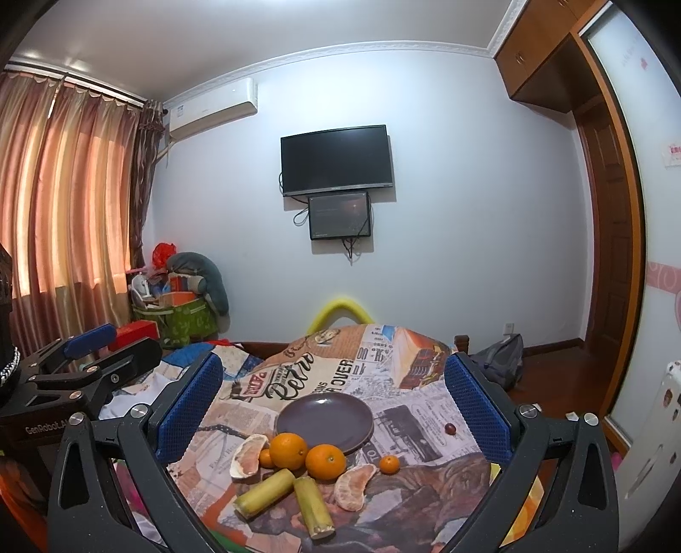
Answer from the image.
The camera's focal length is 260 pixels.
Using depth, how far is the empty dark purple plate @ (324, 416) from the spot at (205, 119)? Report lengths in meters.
Somewhere around 2.213 meters.
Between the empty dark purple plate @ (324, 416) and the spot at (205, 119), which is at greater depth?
The spot at (205, 119) is deeper.
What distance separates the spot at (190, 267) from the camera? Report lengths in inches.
69.1 inches.
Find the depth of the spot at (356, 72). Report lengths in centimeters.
It's about 150.9 centimeters away.
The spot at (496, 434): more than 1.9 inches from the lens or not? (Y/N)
Y
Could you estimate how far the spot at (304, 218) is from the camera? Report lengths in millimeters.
Roughly 1752 millimeters.
